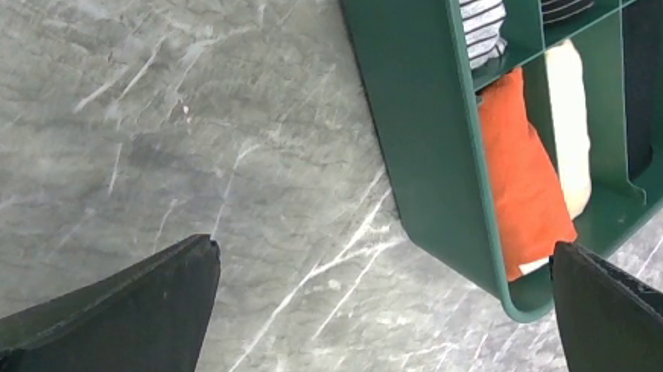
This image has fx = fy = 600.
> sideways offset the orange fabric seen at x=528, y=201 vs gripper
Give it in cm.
Roughly 5.9 centimeters right for the orange fabric.
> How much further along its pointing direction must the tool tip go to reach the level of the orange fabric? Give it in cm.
Approx. 8.4 centimeters.
